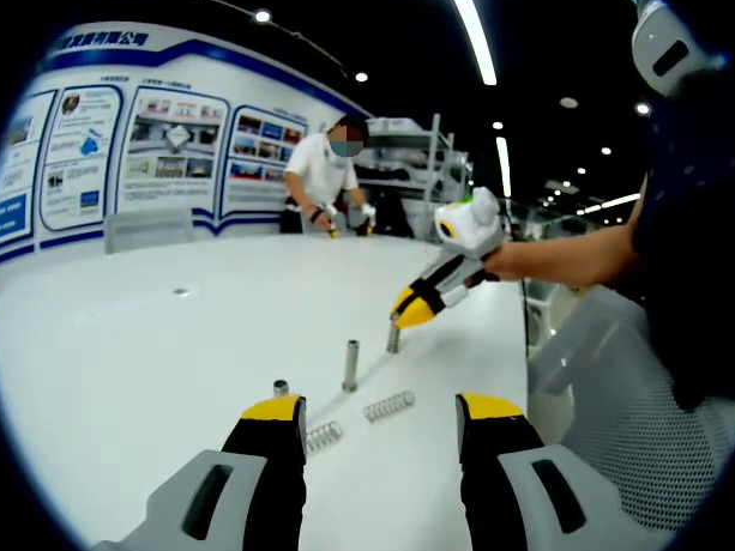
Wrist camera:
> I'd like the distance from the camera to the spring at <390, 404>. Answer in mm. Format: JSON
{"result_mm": 232}
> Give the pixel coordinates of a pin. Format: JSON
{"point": [351, 363]}
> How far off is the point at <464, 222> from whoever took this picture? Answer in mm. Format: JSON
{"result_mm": 279}
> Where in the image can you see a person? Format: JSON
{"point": [323, 182]}
